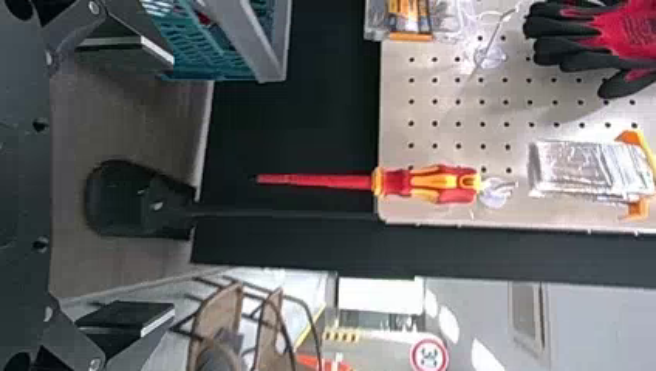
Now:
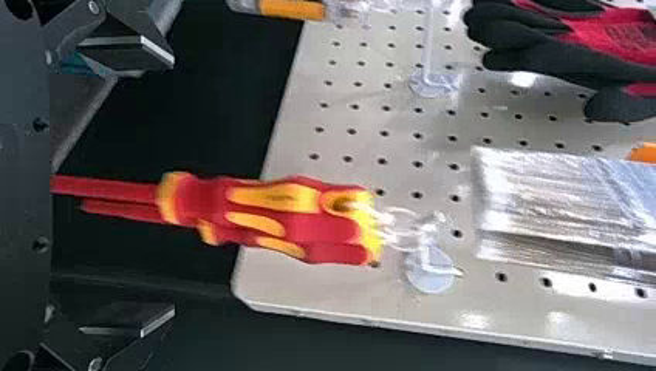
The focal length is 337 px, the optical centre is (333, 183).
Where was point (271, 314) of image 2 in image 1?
[398, 225]
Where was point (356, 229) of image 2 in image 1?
[473, 192]
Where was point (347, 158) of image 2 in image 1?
[434, 123]
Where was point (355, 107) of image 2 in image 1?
[434, 80]
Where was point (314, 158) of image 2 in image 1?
[411, 124]
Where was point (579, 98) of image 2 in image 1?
hidden
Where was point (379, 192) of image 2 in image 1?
[458, 146]
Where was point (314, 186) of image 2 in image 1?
[452, 173]
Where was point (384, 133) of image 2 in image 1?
[457, 101]
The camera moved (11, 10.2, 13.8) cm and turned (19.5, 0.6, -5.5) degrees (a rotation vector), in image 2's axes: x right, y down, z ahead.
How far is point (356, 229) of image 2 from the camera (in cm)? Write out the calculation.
Same point in image 1: (473, 192)
Lens distortion: small
Without the rotation = (473, 192) rotated by (-19.5, -0.6, 5.5) degrees = (472, 327)
Parallax in x = 472 - 356 = 116 px
Pixels from centre = 472 - 333 = 139 px
Depth = (focal length * move right - pixels from centre * move ahead) / parallax = (337 * 11 - 139 * 13.8) / 116 = (3707 - 1918.2) / 116 = 1788.8 / 116 = 15.4 cm
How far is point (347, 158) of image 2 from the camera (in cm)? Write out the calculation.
Same point in image 1: (434, 123)
Lens distortion: small
Without the rotation = (434, 123) rotated by (-19.5, -0.6, 5.5) degrees = (430, 249)
Parallax in y = 249 - 158 = 91 px
Pixels from centre = 249 - 183 = 66 px
Depth = (focal length * move down - pixels from centre * move ahead) / parallax = (337 * 10.2 - 66 * 13.8) / 91 = (3437.4 - 910.8) / 91 = 2526.6 / 91 = 27.8 cm
